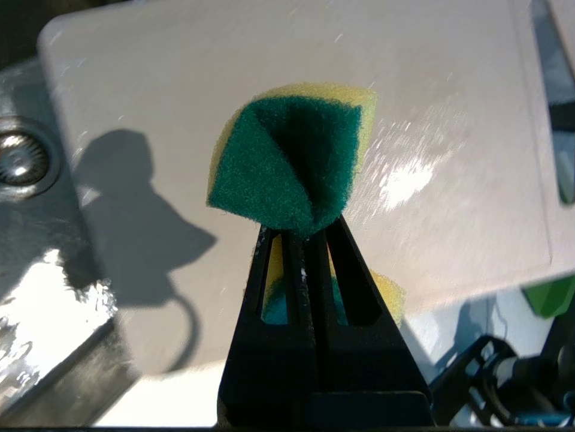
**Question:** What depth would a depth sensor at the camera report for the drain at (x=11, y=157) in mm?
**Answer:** Roughly 541 millimeters.

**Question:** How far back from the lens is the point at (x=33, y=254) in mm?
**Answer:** The depth is 530 millimeters.

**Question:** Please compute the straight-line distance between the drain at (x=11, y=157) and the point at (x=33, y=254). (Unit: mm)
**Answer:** That's roughly 145 millimeters.

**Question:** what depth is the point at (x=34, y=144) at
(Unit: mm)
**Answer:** I'd say 560 millimeters.

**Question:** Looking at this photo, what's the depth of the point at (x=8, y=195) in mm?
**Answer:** About 530 millimeters from the camera.

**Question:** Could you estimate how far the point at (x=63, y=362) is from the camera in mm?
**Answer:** Looks like 519 millimeters.

